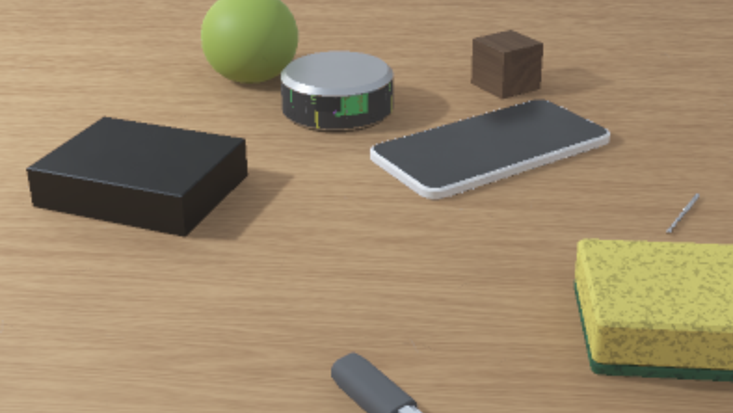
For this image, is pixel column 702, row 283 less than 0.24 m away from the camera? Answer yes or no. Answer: no
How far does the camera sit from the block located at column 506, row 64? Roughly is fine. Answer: The range from the camera to the block located at column 506, row 64 is 0.71 m.
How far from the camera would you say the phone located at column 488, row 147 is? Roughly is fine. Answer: Looking through the camera, the phone located at column 488, row 147 is about 0.63 m away.
